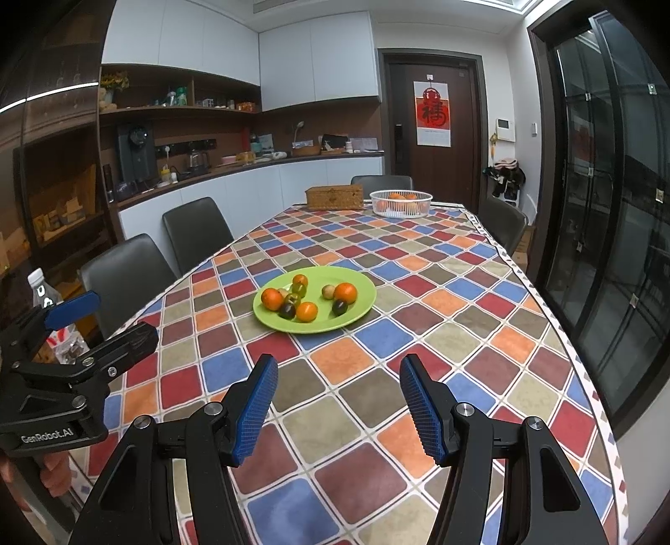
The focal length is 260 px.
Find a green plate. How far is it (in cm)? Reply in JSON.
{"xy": [319, 277], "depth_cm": 53.1}
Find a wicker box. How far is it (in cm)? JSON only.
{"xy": [324, 197], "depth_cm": 109.3}
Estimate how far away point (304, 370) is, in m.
0.326
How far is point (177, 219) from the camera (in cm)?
102.4
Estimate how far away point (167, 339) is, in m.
0.390
